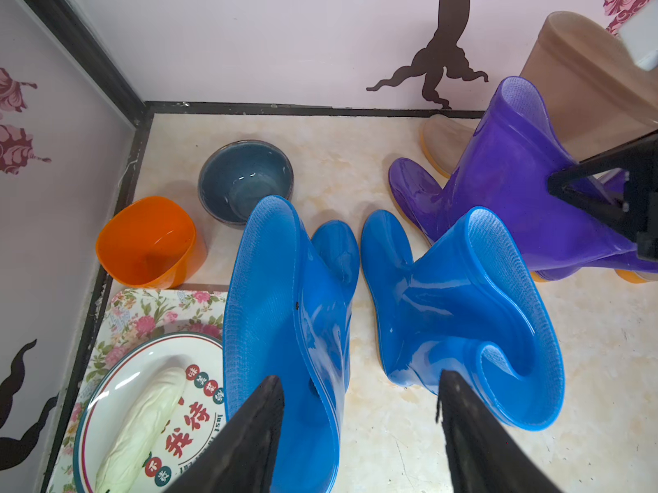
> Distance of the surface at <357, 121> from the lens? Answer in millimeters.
Close to 551 millimeters.
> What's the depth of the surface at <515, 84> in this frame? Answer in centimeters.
That's 23.0 centimeters.
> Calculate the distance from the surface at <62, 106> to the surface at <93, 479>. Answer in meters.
Around 0.472 meters, point to point.
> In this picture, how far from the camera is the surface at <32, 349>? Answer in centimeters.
About 41.9 centimeters.
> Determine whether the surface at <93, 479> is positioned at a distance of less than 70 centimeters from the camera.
Yes
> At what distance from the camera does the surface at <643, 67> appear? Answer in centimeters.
It's about 14.1 centimeters away.
